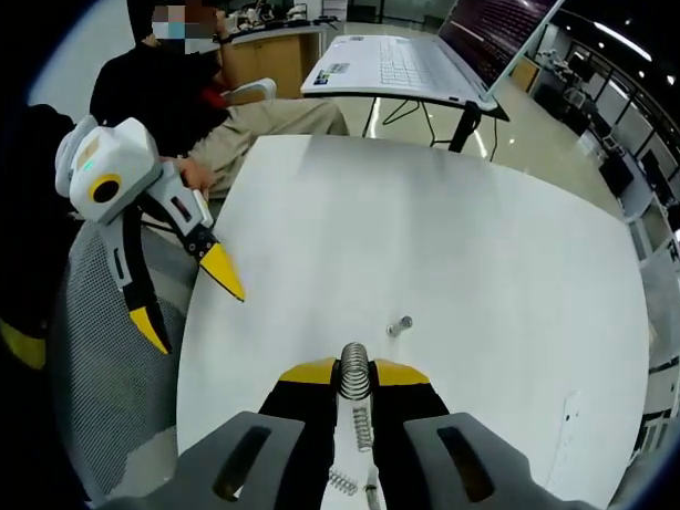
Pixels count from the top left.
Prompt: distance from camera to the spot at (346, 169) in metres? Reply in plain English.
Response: Looks like 0.354 meters.

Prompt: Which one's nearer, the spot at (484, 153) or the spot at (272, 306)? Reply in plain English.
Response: I'd say the spot at (272, 306).

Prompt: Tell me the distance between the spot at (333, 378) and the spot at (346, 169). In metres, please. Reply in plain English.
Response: Close to 0.324 meters.

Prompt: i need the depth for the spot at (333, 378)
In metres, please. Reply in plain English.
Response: The depth is 0.090 meters.

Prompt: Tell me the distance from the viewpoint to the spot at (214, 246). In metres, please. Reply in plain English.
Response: It's 0.162 meters away.

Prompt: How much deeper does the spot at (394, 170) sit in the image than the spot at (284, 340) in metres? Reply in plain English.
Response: Approximately 0.108 meters.

